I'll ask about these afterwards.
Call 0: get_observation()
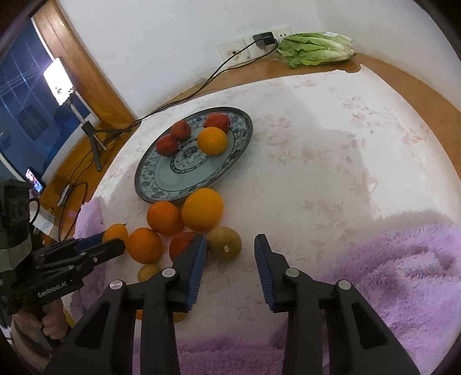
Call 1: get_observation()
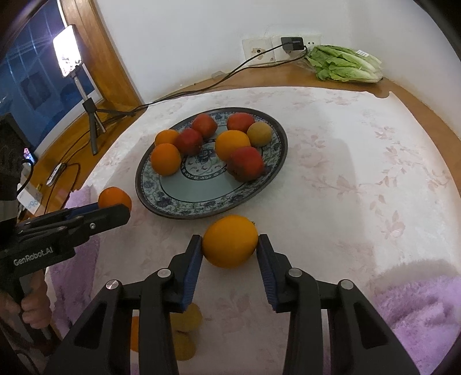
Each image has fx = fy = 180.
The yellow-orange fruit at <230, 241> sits 10.5 centimeters from the camera.
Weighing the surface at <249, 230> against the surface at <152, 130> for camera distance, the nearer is the surface at <249, 230>.
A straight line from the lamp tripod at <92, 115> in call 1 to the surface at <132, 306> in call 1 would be 49.5 centimeters long.
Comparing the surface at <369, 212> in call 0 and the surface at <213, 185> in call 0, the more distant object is the surface at <213, 185> in call 0.
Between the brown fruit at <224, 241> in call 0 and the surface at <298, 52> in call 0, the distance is 46.1 centimeters.
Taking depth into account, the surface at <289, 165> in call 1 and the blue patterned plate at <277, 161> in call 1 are 2.3 centimeters apart.
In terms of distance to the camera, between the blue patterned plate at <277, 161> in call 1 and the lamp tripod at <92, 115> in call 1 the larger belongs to the lamp tripod.
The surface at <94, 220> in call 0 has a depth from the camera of 21.5 centimeters.
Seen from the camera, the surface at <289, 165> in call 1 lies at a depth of 17.2 centimeters.
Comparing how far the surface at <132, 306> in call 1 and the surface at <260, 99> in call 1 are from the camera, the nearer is the surface at <132, 306> in call 1.
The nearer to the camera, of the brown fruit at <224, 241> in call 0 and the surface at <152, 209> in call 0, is the brown fruit at <224, 241> in call 0.
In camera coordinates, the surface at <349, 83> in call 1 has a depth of 27.7 centimeters.
